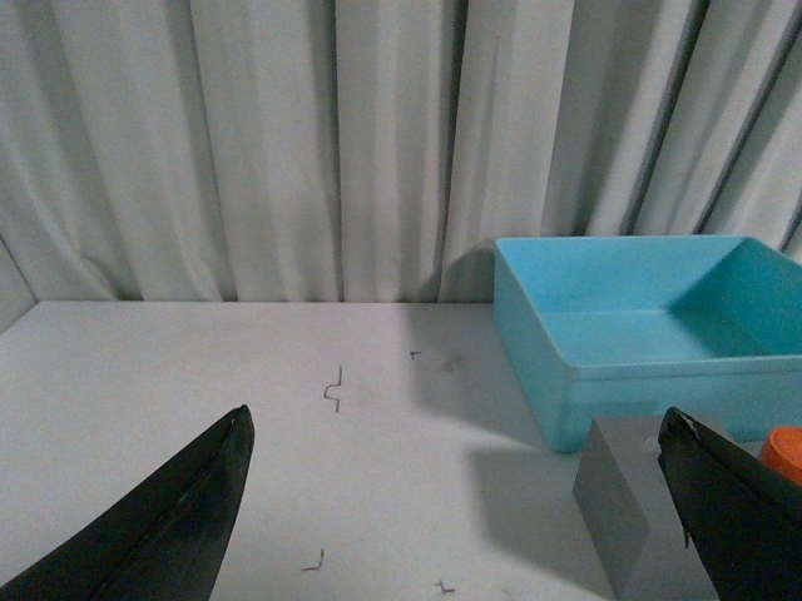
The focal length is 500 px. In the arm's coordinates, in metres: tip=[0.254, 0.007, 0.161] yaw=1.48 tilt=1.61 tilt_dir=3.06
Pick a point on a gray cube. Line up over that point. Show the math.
Gray cube: at (622, 493)
Spot straight below the gripper: below the picture
Gap right in the picture ≈ 0.136 m
Gap up in the picture ≈ 0.141 m
Picture right, in the arm's axes = (cos(yaw), sin(yaw)) = (cos(1.48), sin(1.48)) = (0.091, 0.996)
Picture up, in the arm's axes = (-sin(yaw), cos(yaw)) = (-0.996, 0.091)
Move = gap right × picture right + gap up × picture up = 0.136 × (0.091, 0.996) + 0.141 × (-0.996, 0.091) = (-0.128, 0.148) m
Goal = tip + move = (0.254, 0.007) + (-0.128, 0.148) = (0.126, 0.155) m
Distance to move = √((-0.128)² + 0.148²) = 0.196 m
Lined up to begin with (within 0.02 m)? 0.196 ≥ 0.02, so no
